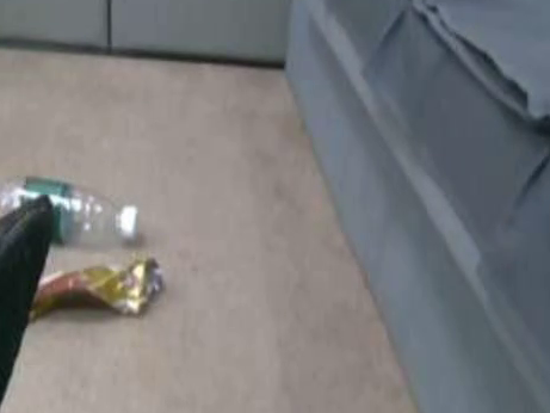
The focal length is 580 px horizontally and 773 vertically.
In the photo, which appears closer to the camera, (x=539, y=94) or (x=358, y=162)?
(x=539, y=94)

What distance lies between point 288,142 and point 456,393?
1.995 ft

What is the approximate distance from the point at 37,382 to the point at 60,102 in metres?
0.62

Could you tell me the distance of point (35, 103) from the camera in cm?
109.3

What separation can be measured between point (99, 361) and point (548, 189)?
0.46 meters

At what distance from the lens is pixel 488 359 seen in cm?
48.9

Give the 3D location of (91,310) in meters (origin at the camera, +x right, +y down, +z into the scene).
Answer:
(-0.218, 0.093, 0.681)

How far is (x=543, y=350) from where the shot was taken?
390 mm

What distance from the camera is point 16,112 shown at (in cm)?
105.1

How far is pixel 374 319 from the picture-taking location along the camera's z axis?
75.0 cm

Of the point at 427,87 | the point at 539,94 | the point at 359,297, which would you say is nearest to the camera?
the point at 539,94

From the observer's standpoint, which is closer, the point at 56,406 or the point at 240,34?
the point at 56,406

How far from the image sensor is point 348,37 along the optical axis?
77.4 centimetres

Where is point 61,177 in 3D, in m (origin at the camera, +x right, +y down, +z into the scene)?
(-0.337, -0.034, 0.904)

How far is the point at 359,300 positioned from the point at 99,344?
0.34 metres

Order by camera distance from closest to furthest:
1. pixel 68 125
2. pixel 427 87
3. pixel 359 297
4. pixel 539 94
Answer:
pixel 539 94 < pixel 427 87 < pixel 359 297 < pixel 68 125

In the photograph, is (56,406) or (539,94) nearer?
(539,94)

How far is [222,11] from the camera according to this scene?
4.499 ft

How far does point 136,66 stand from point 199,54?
174 millimetres

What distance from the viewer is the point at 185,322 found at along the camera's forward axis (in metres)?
0.69

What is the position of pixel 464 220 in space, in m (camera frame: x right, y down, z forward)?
(0.156, 0.009, 0.485)

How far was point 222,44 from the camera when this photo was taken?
140.4 cm

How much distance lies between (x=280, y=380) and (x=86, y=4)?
94.4cm
